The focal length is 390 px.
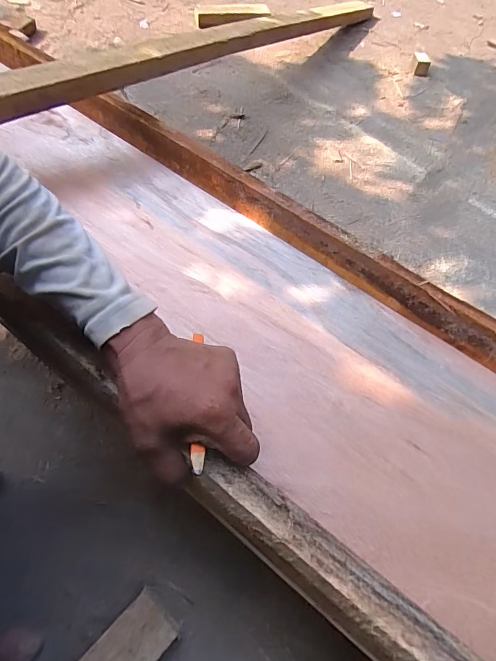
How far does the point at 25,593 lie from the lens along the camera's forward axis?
0.501m

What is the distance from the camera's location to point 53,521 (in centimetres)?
53.6

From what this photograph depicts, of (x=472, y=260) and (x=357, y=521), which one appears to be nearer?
(x=357, y=521)

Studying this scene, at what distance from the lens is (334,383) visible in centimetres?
46.9

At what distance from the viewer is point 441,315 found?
0.531 m

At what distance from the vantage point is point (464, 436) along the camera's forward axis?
456 mm

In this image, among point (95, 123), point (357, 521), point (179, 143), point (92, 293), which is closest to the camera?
point (92, 293)

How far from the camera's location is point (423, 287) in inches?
20.87

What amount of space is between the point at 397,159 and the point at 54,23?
978 mm

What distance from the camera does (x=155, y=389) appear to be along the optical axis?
304 millimetres

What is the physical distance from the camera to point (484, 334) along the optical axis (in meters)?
0.510

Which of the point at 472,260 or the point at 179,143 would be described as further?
the point at 472,260

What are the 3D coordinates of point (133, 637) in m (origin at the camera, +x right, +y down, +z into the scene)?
(-0.114, 0.307, 0.462)

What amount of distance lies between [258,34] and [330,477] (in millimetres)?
888

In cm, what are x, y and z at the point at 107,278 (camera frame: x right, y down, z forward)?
(-11.4, -4.5, 32.6)

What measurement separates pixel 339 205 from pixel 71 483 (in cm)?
65.6

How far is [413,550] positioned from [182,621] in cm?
28.1

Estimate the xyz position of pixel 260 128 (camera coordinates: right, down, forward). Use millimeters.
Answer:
(30, -485, 872)

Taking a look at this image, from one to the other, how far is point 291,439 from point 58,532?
320 mm

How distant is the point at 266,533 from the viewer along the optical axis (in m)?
0.316

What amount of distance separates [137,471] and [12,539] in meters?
0.147

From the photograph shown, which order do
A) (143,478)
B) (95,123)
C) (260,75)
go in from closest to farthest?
(143,478) → (95,123) → (260,75)

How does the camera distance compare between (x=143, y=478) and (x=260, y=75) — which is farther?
(x=260, y=75)
